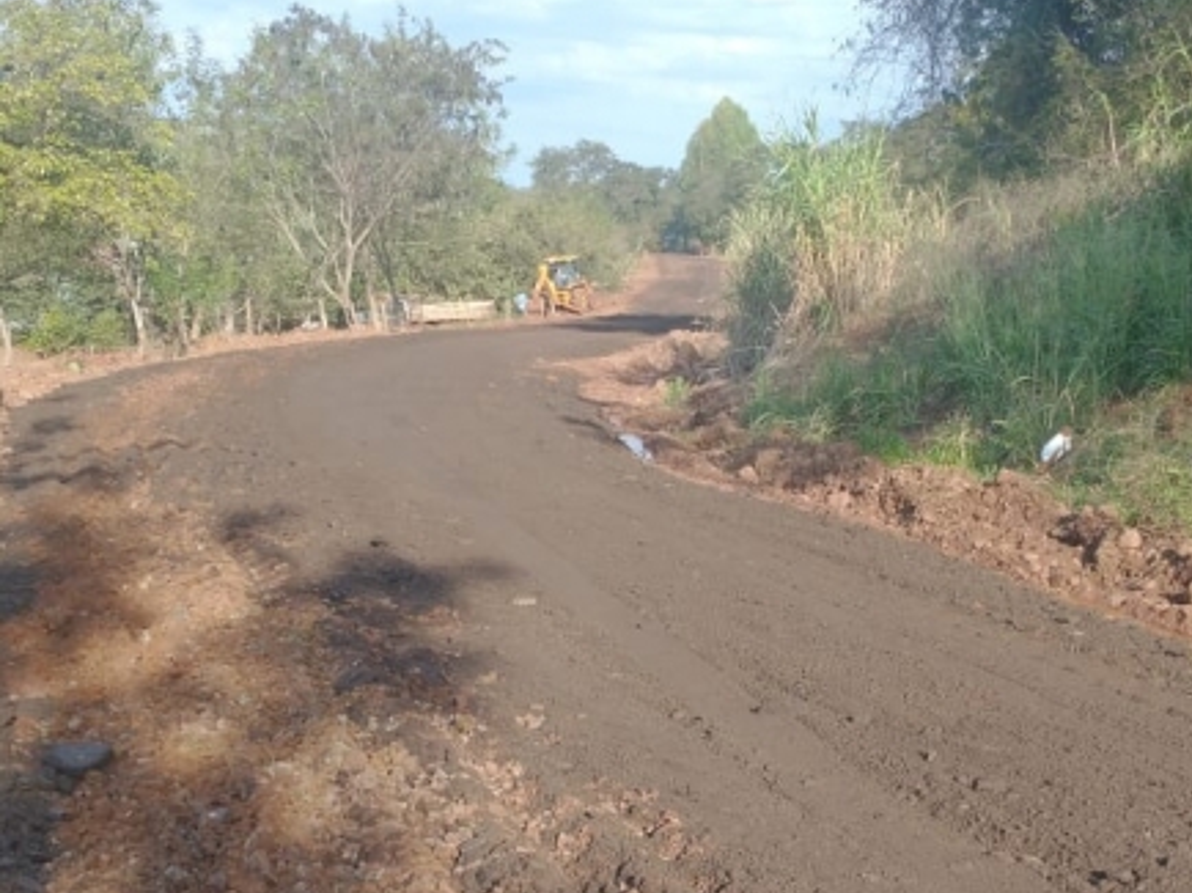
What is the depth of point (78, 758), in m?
6.287
